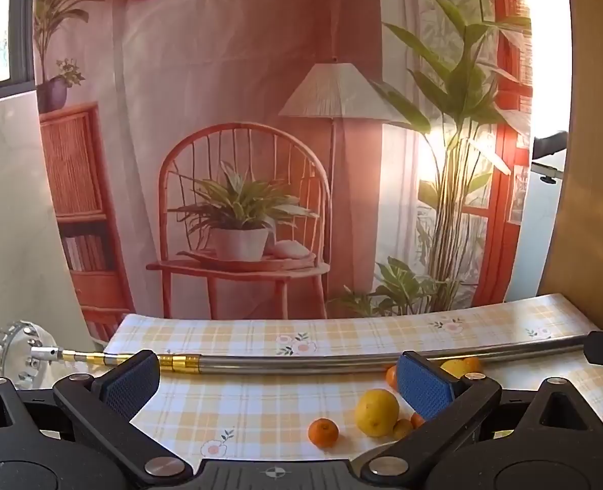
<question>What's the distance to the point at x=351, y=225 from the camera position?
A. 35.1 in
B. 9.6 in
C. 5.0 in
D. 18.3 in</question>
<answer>A.</answer>
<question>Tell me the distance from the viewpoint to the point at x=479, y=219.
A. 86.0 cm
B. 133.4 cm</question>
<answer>A.</answer>
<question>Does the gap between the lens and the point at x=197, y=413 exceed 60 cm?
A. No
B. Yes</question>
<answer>A.</answer>
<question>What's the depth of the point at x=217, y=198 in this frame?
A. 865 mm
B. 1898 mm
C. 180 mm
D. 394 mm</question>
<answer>A.</answer>
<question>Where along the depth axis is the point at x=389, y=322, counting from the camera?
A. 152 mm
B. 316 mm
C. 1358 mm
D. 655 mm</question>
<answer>D.</answer>
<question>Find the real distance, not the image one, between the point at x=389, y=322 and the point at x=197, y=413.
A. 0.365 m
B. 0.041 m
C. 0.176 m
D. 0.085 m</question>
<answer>A.</answer>
